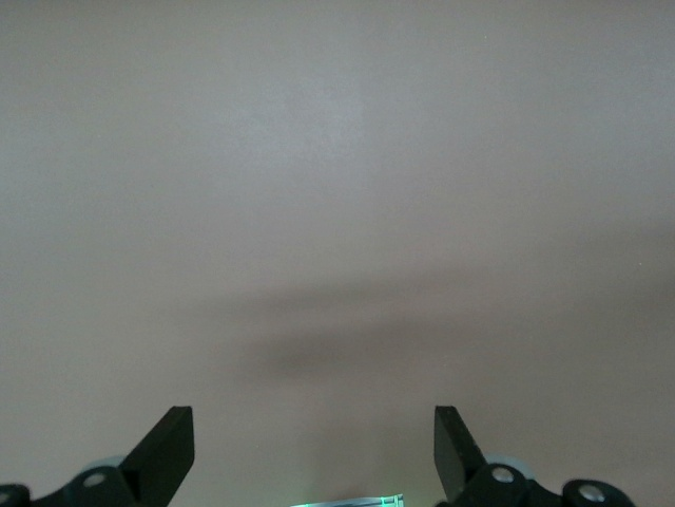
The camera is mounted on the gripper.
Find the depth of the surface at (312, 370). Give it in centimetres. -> It's roughly 65.2 cm from the lens.
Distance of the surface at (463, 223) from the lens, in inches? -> Looks like 24.4 in.
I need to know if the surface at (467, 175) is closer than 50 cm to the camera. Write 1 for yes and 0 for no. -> 0
